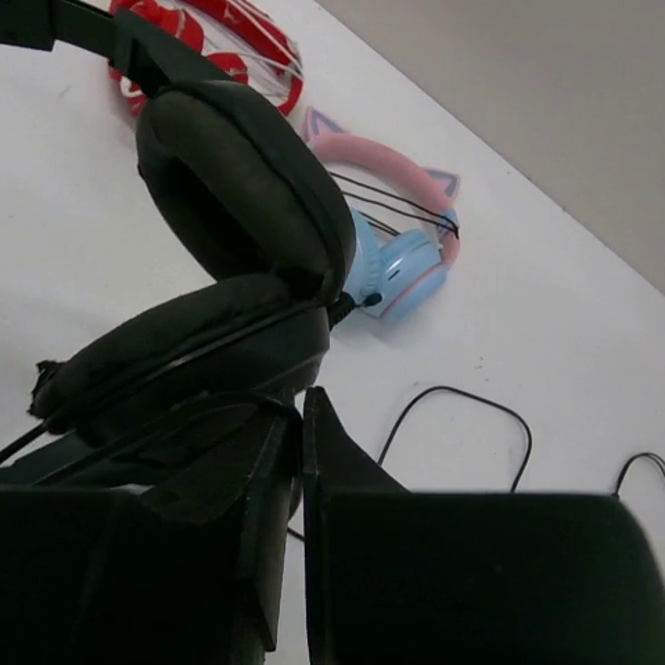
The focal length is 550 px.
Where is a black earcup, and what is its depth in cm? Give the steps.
Location: (238, 186)
Opposite edges: (163, 91), (329, 302)
Size in pixels = √((329 - 163)² + (302 - 91)²) = 268 px
Real size ≈ 8.5 cm
Distance from the camera = focal length × real size / size in pixels = 550 × 8.5 / 268 = 17.4 cm
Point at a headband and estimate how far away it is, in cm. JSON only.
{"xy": [333, 144], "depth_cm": 51.5}
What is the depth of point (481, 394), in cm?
51.6
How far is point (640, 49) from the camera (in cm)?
52.2
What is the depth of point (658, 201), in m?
0.633
